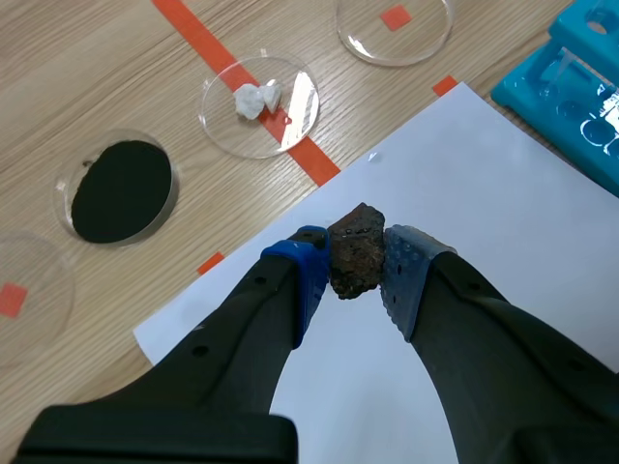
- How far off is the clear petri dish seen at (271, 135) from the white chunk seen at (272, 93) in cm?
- 3.0cm.
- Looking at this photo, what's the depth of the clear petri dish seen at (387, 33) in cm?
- 30.1cm.
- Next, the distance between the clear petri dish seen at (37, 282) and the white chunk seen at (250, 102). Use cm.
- 19.5cm.
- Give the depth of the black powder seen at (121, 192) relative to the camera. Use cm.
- 27.2cm.
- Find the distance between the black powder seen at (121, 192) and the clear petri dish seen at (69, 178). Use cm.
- 4.7cm.
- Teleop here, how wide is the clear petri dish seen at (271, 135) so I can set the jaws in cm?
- 9.2cm.
